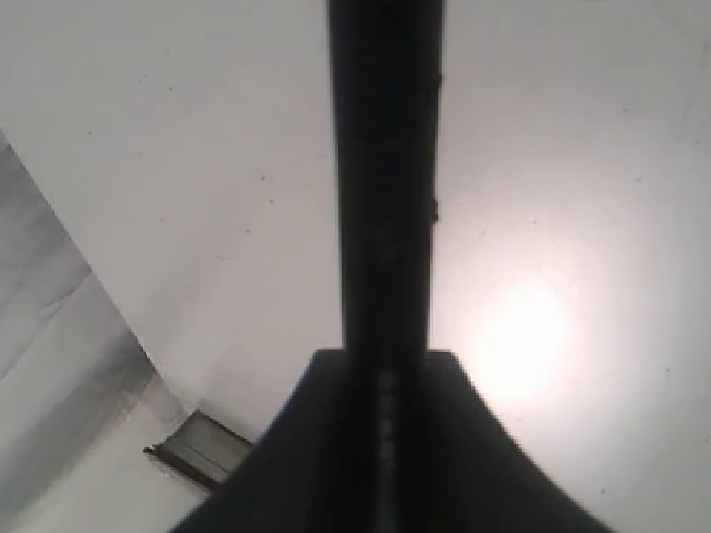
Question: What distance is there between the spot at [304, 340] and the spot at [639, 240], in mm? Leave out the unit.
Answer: 264

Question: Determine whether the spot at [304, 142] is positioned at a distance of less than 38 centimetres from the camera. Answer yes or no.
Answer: yes

